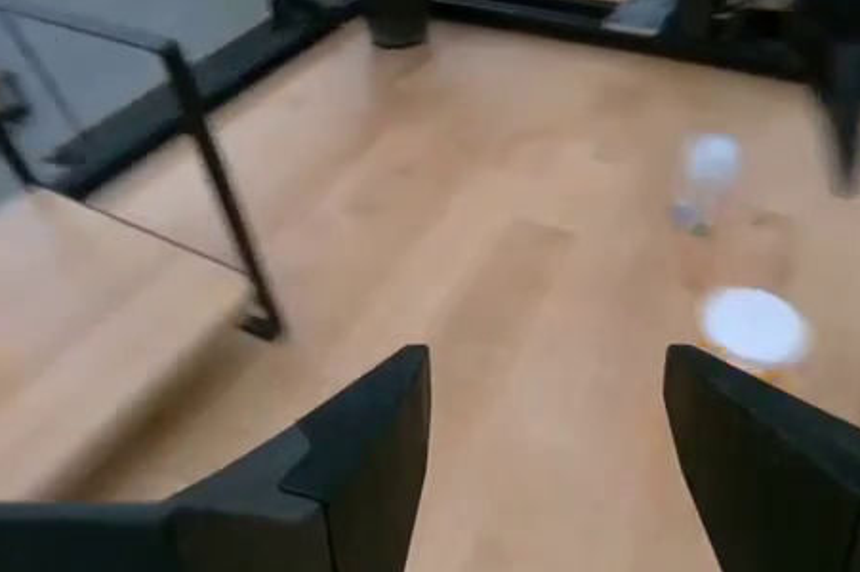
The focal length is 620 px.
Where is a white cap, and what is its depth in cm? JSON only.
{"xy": [756, 326], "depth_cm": 28.1}
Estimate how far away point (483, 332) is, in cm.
36.6
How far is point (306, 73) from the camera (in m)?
0.603
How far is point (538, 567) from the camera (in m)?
0.270
